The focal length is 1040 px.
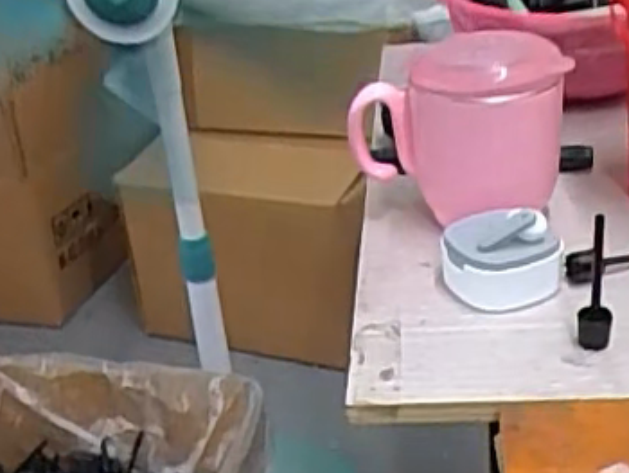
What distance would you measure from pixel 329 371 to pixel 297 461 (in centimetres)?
19.9

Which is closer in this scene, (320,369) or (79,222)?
(320,369)

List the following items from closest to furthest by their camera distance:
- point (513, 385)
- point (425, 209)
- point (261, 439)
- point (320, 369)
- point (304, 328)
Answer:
point (513, 385) < point (425, 209) < point (261, 439) < point (304, 328) < point (320, 369)

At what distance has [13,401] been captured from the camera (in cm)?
99.6

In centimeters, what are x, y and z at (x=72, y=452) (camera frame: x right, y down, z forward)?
(-22.8, 20.4, 99.1)

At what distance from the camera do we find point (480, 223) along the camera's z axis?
1.642 feet

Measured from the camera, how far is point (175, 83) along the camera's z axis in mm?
1058

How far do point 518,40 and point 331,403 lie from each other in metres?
1.091

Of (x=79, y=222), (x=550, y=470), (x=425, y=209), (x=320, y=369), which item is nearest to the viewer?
(x=550, y=470)

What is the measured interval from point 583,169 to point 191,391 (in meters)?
0.448

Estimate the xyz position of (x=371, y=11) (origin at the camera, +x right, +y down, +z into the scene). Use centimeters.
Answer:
(9.5, -37.6, 174.1)

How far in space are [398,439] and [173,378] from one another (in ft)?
2.011

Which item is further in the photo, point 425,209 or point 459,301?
point 425,209

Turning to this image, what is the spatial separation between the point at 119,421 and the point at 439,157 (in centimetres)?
49.9

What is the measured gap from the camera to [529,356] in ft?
1.498

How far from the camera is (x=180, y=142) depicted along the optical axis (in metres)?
1.115

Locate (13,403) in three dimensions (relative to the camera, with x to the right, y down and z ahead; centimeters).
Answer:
(-28.4, 15.8, 99.7)

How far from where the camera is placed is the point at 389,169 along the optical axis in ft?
1.918

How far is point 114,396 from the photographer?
95.3 centimetres

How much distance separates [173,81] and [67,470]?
390mm

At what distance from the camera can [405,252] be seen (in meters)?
0.552

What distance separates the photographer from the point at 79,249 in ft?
6.470
